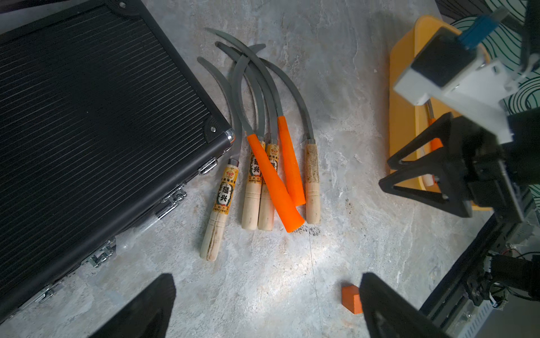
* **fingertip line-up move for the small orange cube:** Right: 142 mm, then down: 233 mm.
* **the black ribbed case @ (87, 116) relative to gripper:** Left: 185 mm, then up: 48 mm, then forward: 136 mm.
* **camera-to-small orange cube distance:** 319 mm.
